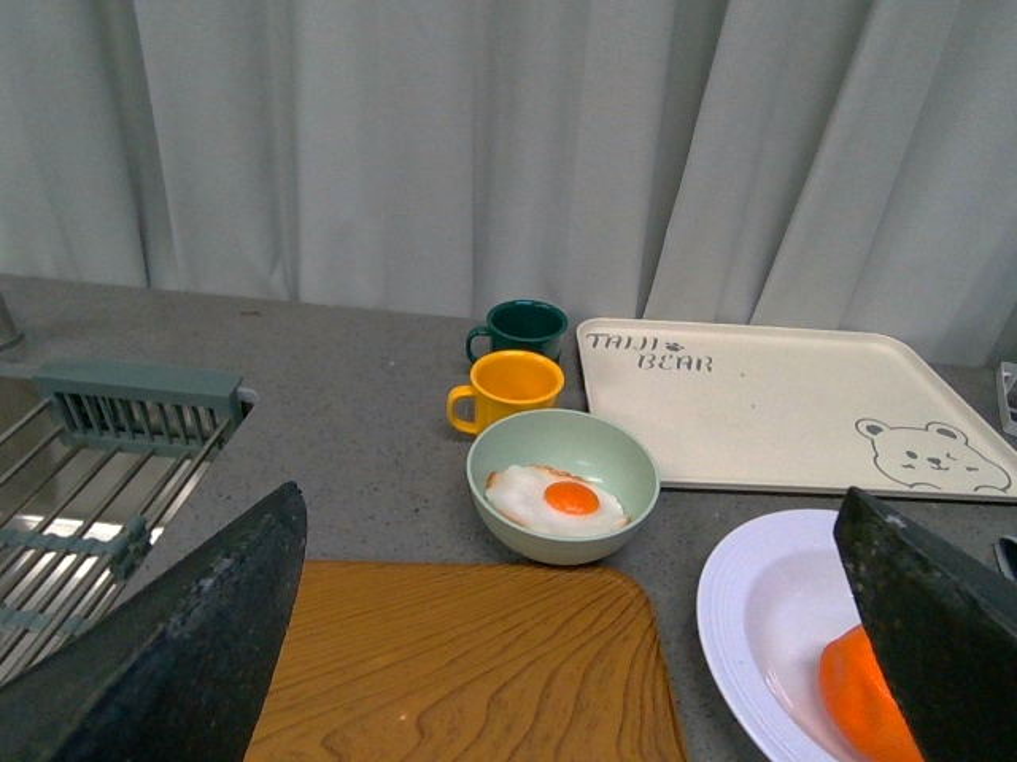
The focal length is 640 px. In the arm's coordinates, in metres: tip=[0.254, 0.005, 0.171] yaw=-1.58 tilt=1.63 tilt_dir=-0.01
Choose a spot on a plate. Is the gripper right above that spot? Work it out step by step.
Plate: at (774, 602)
Going straight down, the gripper lands: below the image
Offset right in the image ≈ 0.172 m
Offset up in the image ≈ 0.225 m
Image right, in the arm's axes = (cos(yaw), sin(yaw)) = (cos(-1.58), sin(-1.58)) = (-0.009, -1.000)
Image up, in the arm's axes = (-sin(yaw), cos(yaw)) = (1.000, -0.009)
Move = offset right × image right + offset up × image up = 0.172 × (-0.009, -1.000) + 0.225 × (1.000, -0.009) = (0.223, -0.174) m
Goal = tip + move = (0.254, 0.005) + (0.223, -0.174) = (0.477, -0.169) m
Distance to move = √(0.223² + (-0.174)²) = 0.283 m
Lined up (within 0.02 m)? 0.283 ≥ 0.02, so no
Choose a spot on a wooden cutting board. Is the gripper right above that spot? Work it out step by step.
Wooden cutting board: at (425, 662)
Going straight down, the gripper lands: below the image
Offset right in the image ≈ -0.051 m
Offset up in the image ≈ 0.171 m
Image right, in the arm's axes = (cos(yaw), sin(yaw)) = (cos(-1.58), sin(-1.58)) = (-0.009, -1.000)
Image up, in the arm's axes = (-sin(yaw), cos(yaw)) = (1.000, -0.009)
Move = offset right × image right + offset up × image up = -0.051 × (-0.009, -1.000) + 0.171 × (1.000, -0.009) = (0.171, 0.049) m
Goal = tip + move = (0.254, 0.005) + (0.171, 0.049) = (0.425, 0.054) m
Distance to move = √(0.171² + 0.049²) = 0.178 m
Lined up (within 0.02 m)? 0.178 ≥ 0.02, so no
